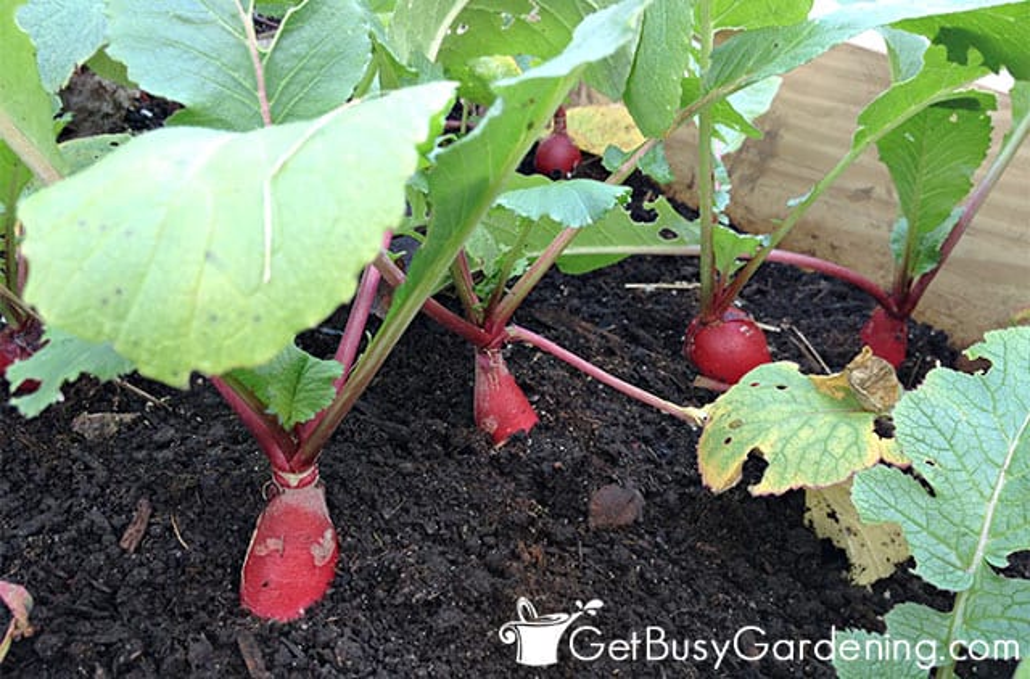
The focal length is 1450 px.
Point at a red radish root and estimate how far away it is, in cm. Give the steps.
Position in the image: (290, 551)
Opposite edges: (274, 618), (313, 467)
Apparent span = √((313 − 274)² + (618 − 467)²) = 156 px
Real span ≈ 5.0 cm
Distance = focal length × real span ÷ apparent span = 1450 × 5.0 ÷ 156 = 46.5 cm
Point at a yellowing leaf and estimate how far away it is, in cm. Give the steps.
Position in the image: (787, 433)
Opposite edges: (702, 433), (892, 441)
Apparent span = √((892 − 702)² + (441 − 433)²) = 190 px
Real span ≈ 6.7 cm
Distance = focal length × real span ÷ apparent span = 1450 × 6.7 ÷ 190 = 51.1 cm
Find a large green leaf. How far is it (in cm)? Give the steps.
Position in the image: (224, 232)
Opposite edges: (37, 306), (449, 97)
Apparent span = √((449 − 37)² + (306 − 97)²) = 462 px
Real span ≈ 10.8 cm
Distance = focal length × real span ÷ apparent span = 1450 × 10.8 ÷ 462 = 33.9 cm
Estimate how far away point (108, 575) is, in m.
0.472
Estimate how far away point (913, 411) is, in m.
0.469
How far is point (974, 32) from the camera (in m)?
0.502
